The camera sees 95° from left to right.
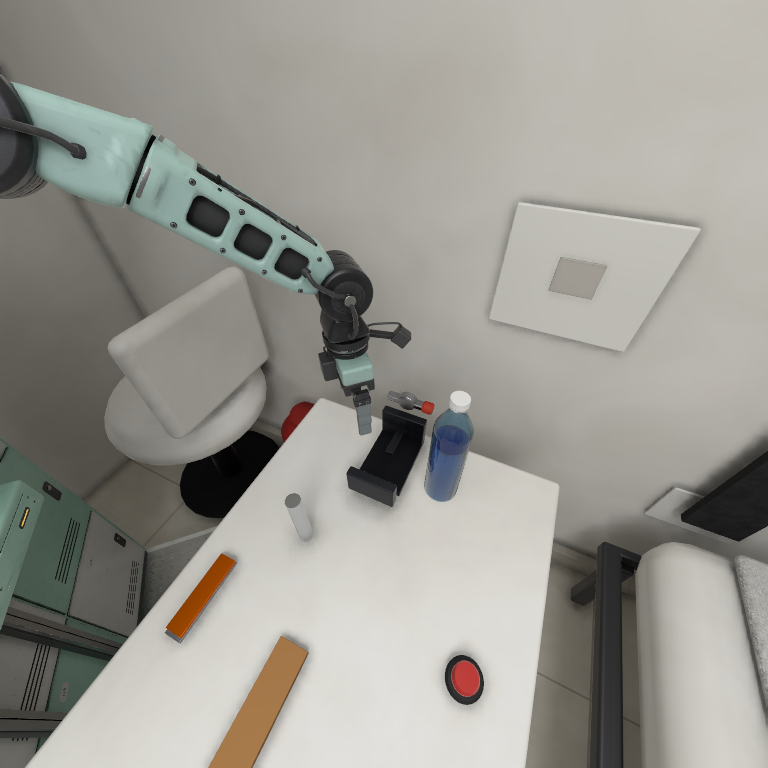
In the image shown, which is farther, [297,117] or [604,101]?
[297,117]

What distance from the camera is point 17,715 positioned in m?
0.586

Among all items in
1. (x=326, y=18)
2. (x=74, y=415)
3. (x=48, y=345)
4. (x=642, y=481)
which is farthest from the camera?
(x=74, y=415)

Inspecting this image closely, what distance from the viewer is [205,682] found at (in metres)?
0.518

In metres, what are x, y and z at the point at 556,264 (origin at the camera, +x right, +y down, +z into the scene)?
(0.325, -0.225, 0.663)

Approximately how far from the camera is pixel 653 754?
0.642 metres

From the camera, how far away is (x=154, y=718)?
49.1 centimetres

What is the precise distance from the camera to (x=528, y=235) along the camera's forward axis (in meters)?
0.651

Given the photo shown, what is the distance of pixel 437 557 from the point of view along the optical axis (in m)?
0.640

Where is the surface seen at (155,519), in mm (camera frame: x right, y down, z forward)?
(-939, 557, 1444)

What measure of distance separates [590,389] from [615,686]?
0.667m

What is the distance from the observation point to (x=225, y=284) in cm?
92.4

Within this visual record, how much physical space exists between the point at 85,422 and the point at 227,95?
1347 mm

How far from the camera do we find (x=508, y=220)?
66.1 cm

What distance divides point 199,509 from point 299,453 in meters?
0.922

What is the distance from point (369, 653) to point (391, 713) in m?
0.075

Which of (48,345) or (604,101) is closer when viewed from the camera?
(604,101)

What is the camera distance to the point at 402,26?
21.49 inches

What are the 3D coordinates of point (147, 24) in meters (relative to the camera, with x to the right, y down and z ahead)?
(-0.476, -0.724, 0.708)

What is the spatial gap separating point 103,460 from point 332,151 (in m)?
1.606

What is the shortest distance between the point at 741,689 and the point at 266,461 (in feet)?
5.014

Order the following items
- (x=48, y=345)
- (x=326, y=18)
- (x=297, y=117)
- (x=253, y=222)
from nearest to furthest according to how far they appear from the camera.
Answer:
(x=253, y=222), (x=326, y=18), (x=297, y=117), (x=48, y=345)

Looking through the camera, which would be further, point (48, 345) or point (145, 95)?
point (48, 345)
